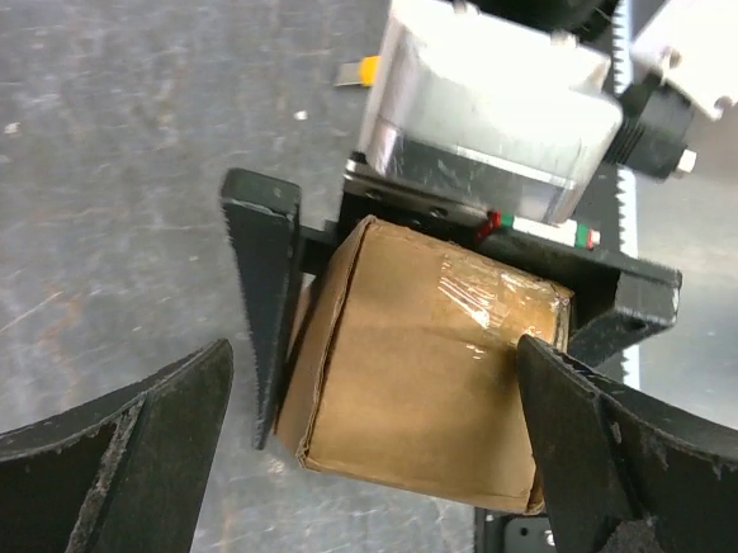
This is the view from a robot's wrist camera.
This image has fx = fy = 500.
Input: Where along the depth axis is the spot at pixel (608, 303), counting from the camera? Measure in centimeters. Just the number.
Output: 14.3
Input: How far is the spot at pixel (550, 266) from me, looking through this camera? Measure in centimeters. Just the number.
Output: 15.2
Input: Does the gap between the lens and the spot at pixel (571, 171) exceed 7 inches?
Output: no
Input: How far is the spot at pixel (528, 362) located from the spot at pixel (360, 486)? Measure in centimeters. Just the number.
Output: 26.0
